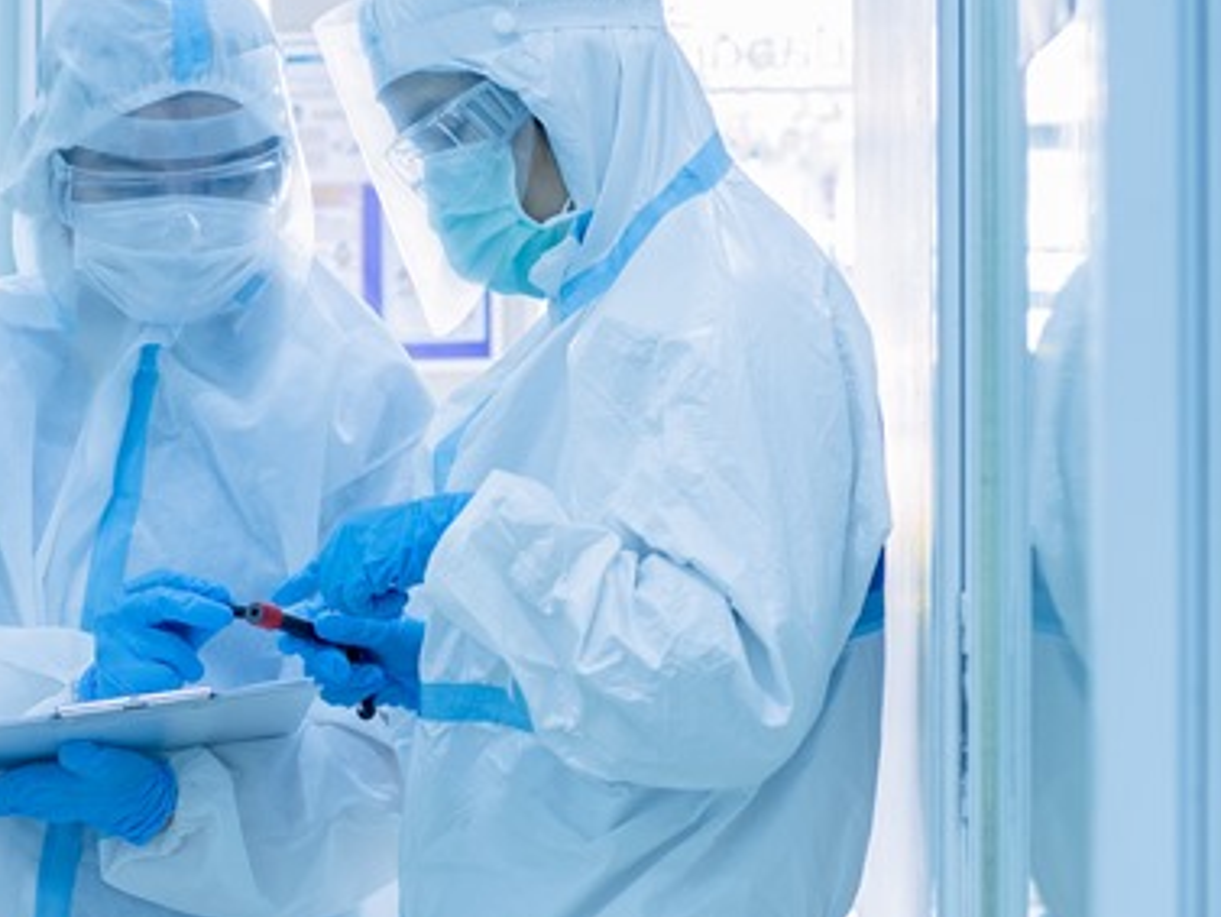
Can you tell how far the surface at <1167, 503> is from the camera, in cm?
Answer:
163.8 centimetres.
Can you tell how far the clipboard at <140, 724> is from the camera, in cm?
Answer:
211.2 centimetres.
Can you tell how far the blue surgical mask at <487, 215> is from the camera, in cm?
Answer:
219.9 centimetres.
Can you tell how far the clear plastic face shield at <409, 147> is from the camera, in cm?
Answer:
220.6 centimetres.
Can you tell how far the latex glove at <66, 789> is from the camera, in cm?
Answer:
217.3 centimetres.
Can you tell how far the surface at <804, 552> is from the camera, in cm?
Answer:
197.3 centimetres.
